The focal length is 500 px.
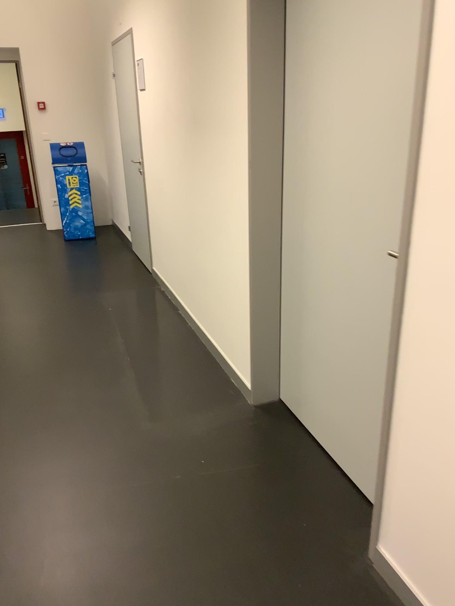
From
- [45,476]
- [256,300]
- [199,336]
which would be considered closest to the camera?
[45,476]

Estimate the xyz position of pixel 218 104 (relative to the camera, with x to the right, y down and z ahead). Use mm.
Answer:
(-41, -930, 2434)

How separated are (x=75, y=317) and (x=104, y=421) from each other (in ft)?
4.75

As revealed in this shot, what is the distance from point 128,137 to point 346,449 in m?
3.74

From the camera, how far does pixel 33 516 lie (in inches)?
75.1

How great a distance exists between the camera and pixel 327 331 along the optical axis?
6.75 feet

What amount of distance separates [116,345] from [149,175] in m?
1.61

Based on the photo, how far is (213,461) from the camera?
2.19 m

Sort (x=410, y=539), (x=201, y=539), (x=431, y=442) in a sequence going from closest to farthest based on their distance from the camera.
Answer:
(x=431, y=442)
(x=410, y=539)
(x=201, y=539)

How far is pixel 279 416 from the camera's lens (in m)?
2.51

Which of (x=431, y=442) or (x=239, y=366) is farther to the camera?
(x=239, y=366)

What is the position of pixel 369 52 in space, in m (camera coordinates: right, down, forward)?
(0.44, -0.75, 1.55)

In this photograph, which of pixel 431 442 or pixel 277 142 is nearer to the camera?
pixel 431 442

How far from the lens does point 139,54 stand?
12.3 ft

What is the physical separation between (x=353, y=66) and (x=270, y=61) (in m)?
0.53

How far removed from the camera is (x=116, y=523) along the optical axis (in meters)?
1.87

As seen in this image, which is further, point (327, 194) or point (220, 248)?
point (220, 248)

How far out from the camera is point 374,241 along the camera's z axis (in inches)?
65.7

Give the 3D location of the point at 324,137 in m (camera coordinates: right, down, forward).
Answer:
(0.36, -0.59, 1.86)

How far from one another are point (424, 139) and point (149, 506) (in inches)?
63.1

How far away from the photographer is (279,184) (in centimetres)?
223

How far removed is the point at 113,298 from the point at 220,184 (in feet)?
6.18

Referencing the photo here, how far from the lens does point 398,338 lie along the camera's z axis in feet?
4.44
